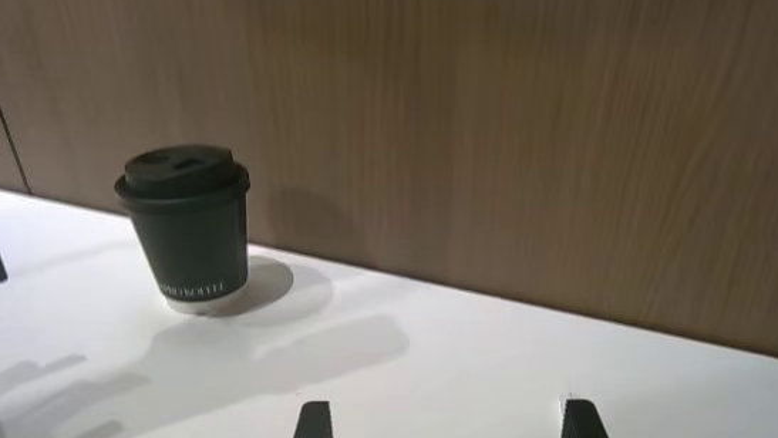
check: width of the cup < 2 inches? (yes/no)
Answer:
No.
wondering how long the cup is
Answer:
4.6 inches.
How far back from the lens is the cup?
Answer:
14.3 inches.
